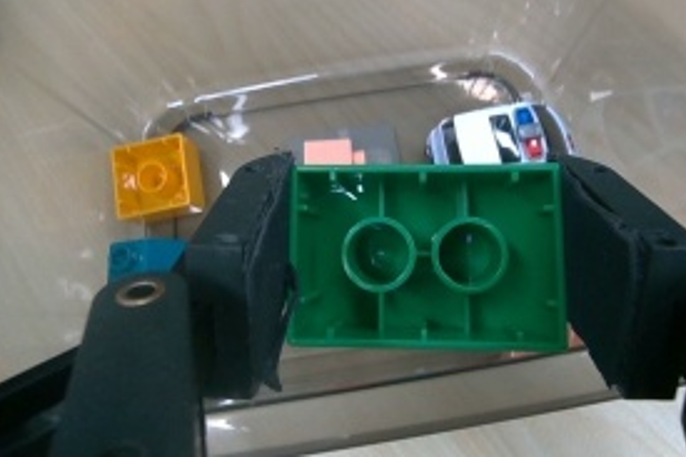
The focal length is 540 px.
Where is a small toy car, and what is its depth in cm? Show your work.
Pixel: (515, 133)
Endpoints: (426, 138), (568, 129)
Span in pixels = √((568 − 426)² + (138 − 129)²) = 142 px
True span ≈ 6.0 cm
Distance from the camera = focal length × true span / span in pixels = 540 × 6.0 / 142 = 22.8 cm
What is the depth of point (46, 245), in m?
0.246
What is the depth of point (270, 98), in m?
0.267
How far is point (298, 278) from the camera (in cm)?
9.1
